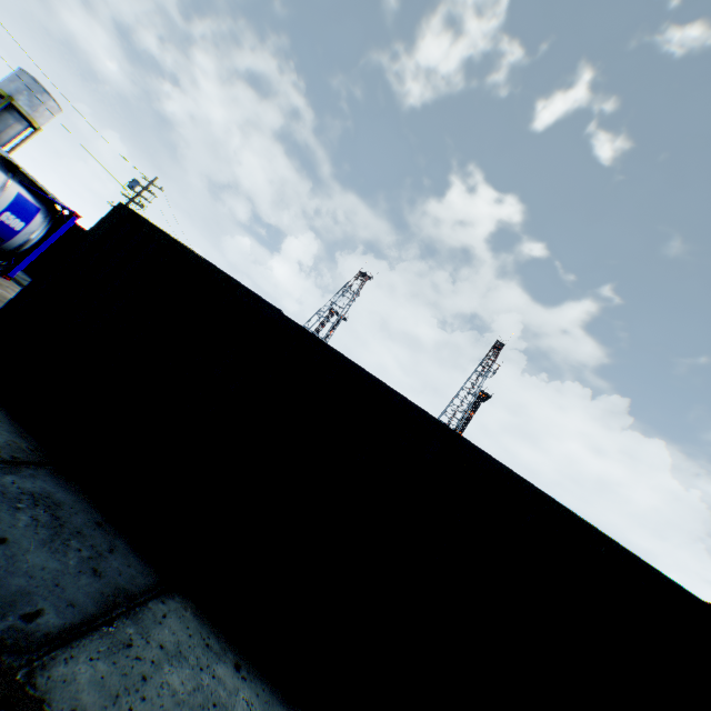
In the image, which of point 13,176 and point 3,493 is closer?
point 3,493

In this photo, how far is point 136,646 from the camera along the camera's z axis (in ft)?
8.84

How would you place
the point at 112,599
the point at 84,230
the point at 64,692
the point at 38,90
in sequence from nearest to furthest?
the point at 64,692, the point at 112,599, the point at 84,230, the point at 38,90

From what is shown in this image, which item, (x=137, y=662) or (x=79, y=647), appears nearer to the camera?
(x=79, y=647)

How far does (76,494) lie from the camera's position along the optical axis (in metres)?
3.85

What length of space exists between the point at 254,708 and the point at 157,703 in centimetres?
92

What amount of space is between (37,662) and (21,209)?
1333 cm

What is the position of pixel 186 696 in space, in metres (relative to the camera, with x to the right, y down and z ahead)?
(-1.24, 2.50, 2.61)

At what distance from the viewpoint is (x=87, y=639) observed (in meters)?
2.48

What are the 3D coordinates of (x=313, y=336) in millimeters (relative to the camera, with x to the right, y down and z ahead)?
(-533, -249, 4547)

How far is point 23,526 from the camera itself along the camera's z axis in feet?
9.79

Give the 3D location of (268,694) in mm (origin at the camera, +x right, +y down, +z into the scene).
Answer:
(-777, 3023, 3166)

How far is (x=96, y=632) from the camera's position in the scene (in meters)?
2.57

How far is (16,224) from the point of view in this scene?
10734 mm

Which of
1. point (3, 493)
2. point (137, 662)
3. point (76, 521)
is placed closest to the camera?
point (137, 662)

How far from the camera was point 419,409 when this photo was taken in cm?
418

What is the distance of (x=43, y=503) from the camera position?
3.38m

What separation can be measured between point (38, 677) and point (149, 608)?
1.11m

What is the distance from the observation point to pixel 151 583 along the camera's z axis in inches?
134

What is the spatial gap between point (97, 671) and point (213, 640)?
47.2 inches

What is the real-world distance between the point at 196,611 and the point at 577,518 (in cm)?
398

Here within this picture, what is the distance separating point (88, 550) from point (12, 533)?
613mm

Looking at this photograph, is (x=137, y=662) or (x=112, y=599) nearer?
(x=137, y=662)
